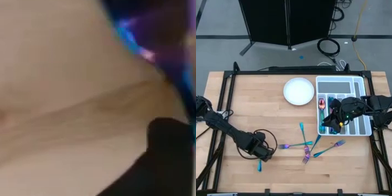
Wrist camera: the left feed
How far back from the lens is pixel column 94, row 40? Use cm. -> about 10.2 cm
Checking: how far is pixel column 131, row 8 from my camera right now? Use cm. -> about 8.8 cm
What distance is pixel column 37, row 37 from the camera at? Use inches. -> about 4.1 in
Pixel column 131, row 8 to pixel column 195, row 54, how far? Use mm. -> about 23 mm
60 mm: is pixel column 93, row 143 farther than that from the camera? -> yes
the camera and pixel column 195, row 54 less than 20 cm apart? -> yes
